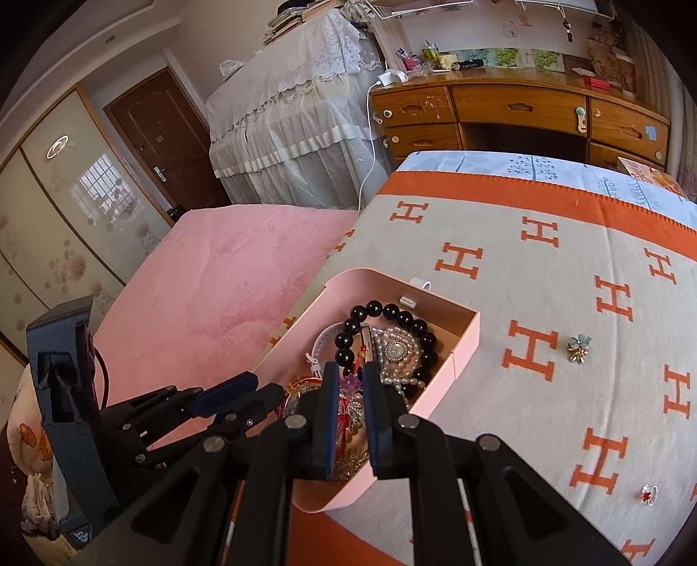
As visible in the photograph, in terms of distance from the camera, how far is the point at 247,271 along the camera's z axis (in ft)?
2.185

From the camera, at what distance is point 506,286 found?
21.8cm

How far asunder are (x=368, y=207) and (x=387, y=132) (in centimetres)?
83.5

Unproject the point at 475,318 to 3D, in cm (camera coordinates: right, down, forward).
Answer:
(8.4, 1.2, 16.3)

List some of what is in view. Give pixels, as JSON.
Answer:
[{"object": "red stone", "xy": [647, 495]}, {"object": "small flower brooch", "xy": [579, 348]}]

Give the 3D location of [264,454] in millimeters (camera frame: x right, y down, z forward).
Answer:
(-23, 42, 61)

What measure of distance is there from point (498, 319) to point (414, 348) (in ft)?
0.255

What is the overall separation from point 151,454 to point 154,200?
2.563m

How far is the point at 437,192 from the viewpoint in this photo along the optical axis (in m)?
0.346

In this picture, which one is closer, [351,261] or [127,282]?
[351,261]

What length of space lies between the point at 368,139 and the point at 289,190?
2.063 feet

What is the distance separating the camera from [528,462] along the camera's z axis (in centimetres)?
12.8

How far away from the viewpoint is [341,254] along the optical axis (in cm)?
34.1

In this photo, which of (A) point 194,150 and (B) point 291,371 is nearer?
(B) point 291,371

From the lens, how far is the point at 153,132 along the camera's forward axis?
1.876 metres

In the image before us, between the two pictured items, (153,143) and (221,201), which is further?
(221,201)

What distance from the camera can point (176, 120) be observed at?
6.589ft

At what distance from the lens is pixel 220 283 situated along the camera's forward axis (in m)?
0.698
